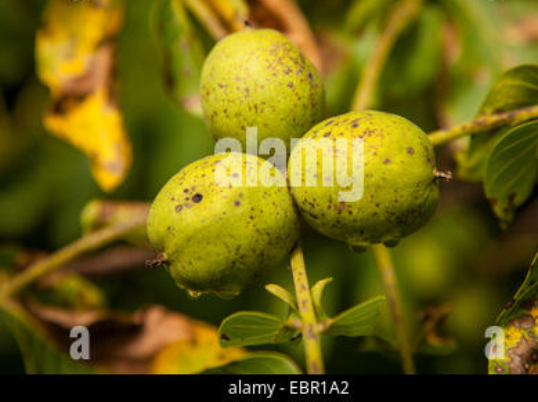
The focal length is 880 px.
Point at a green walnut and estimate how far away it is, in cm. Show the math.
Pixel: (223, 223)
Endpoints: (159, 263), (285, 184)
Apparent size = √((285 − 159)² + (263 − 184)²) = 149 px
Real size ≈ 4.2 cm
Depth = focal length × real size / apparent size = 880 × 4.2 / 149 = 24.8 cm
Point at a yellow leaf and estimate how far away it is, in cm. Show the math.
Pixel: (86, 76)
Endpoints: (78, 2), (105, 189)
Apparent size = √((105 − 78)² + (189 − 2)²) = 189 px
Real size ≈ 7.6 cm
Depth = focal length × real size / apparent size = 880 × 7.6 / 189 = 35.4 cm
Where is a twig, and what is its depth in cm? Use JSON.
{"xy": [390, 39], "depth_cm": 34.7}
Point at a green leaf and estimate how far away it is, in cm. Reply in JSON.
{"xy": [181, 54], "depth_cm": 33.3}
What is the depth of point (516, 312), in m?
0.260
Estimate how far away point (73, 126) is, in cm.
34.4
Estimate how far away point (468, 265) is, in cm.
43.9
